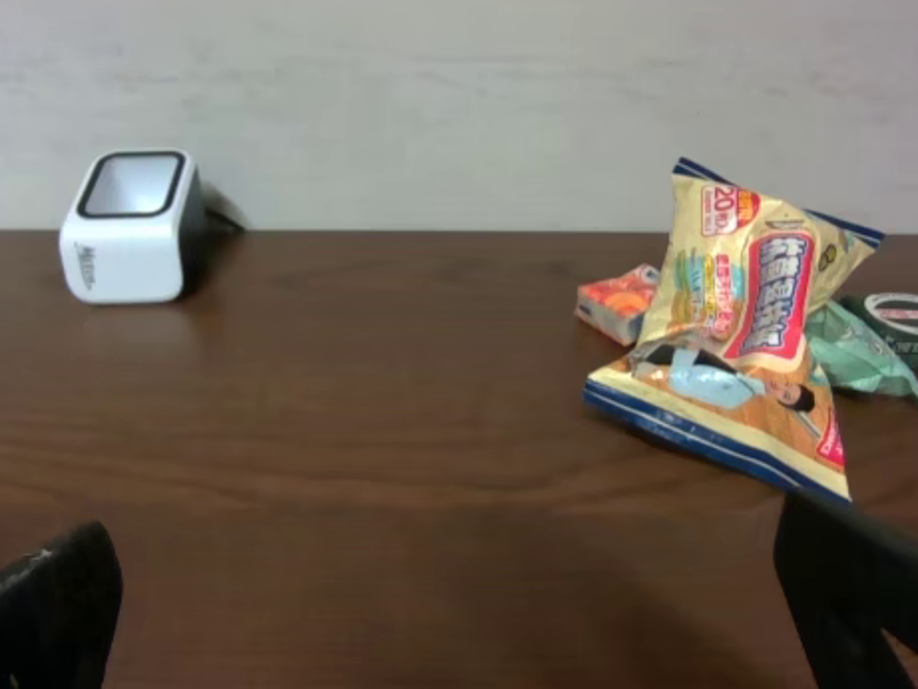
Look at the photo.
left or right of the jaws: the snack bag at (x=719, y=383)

right

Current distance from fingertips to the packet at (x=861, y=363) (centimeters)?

38.1

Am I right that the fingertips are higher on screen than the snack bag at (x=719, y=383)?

no

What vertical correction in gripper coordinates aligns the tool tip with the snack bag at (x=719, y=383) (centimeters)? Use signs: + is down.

8.9

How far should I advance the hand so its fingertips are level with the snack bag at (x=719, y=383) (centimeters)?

21.2

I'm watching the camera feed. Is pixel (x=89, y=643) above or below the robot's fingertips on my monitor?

below

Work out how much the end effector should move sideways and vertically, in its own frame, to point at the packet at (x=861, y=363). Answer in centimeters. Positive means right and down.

[25.3, 10.5]

